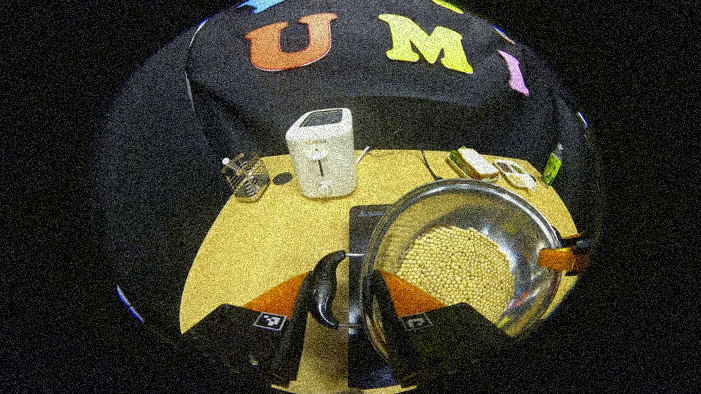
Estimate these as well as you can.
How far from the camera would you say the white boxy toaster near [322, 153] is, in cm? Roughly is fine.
around 28 centimeters
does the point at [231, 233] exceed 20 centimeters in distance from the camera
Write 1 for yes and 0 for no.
1
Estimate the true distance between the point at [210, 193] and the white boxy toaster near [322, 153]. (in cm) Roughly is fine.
around 58 centimeters
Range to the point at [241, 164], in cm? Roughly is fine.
around 35 centimeters
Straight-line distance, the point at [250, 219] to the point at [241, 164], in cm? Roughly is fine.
around 15 centimeters
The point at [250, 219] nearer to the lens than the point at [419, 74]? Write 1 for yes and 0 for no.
1
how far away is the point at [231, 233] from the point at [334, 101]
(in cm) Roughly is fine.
around 50 centimeters
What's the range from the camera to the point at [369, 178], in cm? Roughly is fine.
around 42 centimeters
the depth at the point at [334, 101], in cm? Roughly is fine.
around 47 centimeters
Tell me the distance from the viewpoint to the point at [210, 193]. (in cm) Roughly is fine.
around 54 centimeters
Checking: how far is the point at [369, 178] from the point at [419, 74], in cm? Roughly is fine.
around 44 centimeters
